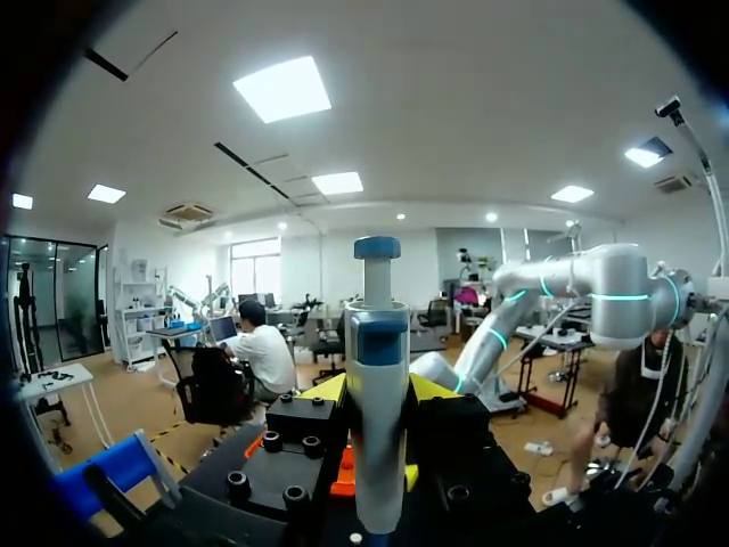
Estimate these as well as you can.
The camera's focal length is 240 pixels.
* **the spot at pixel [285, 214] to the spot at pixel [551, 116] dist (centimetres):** 402
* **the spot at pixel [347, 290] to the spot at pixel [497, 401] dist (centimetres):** 399
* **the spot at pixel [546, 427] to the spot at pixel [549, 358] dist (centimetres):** 219
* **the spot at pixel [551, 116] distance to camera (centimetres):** 129
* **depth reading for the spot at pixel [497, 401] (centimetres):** 193
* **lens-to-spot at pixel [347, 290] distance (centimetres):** 534
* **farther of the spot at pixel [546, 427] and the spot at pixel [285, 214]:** spot at pixel [285, 214]
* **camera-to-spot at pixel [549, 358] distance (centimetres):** 312
